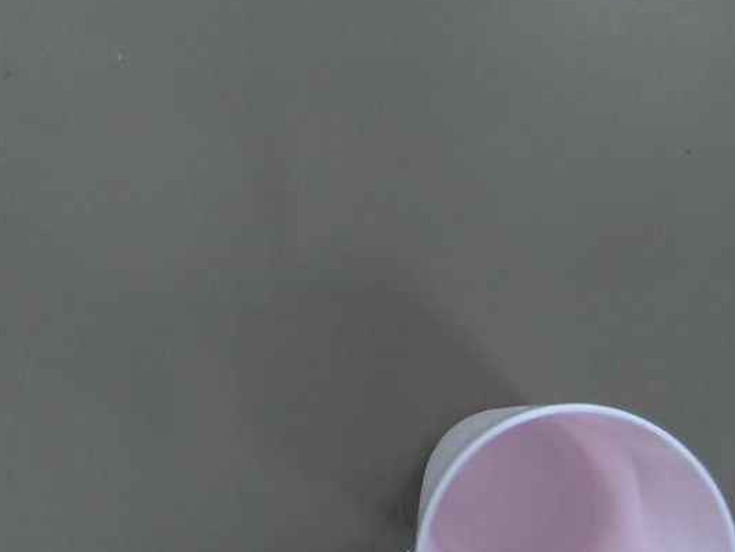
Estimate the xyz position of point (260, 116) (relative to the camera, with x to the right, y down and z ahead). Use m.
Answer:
(-0.039, -0.058, 0.236)

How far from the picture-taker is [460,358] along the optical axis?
0.231 metres

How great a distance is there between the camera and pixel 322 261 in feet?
0.762

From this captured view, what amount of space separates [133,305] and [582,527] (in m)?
0.173

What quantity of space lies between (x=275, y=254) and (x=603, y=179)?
0.123 meters

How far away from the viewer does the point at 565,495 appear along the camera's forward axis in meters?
0.223

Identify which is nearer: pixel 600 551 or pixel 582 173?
pixel 600 551

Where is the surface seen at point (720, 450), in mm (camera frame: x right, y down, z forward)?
(128, 64, 230)

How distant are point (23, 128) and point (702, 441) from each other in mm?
267

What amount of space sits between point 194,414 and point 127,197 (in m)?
0.080

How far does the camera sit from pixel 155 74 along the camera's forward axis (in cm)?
23.6

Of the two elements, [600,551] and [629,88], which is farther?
[629,88]

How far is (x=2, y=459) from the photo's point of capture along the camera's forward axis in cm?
22.5

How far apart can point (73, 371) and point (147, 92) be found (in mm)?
101

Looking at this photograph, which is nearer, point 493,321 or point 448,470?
point 448,470

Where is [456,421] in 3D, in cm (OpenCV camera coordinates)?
(3.2, 5.2, 22.9)

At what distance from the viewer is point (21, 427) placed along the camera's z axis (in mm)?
226

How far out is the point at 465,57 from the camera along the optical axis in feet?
0.784

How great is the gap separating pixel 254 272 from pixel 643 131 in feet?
0.501

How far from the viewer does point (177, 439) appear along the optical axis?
8.92 inches

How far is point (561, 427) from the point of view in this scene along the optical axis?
22.3cm
